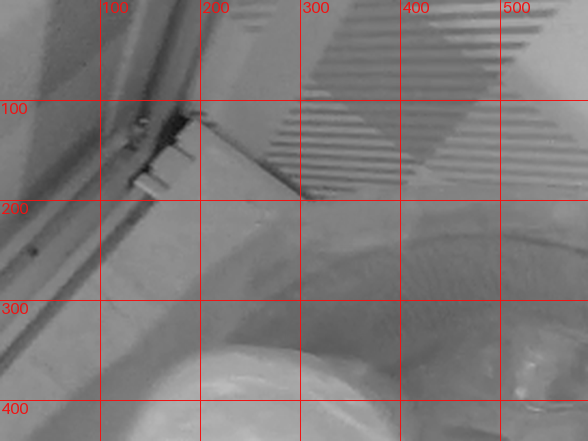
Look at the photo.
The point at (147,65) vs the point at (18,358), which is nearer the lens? the point at (18,358)
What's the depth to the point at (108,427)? 6.6 in
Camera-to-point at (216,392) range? 5.9 in
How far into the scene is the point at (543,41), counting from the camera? 16.6 in
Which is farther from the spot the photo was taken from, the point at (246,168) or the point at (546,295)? the point at (246,168)
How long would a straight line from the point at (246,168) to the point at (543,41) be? 8.9 in
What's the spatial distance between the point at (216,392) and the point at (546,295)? 6.2 in
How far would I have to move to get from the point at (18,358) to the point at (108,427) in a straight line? 12.5 in
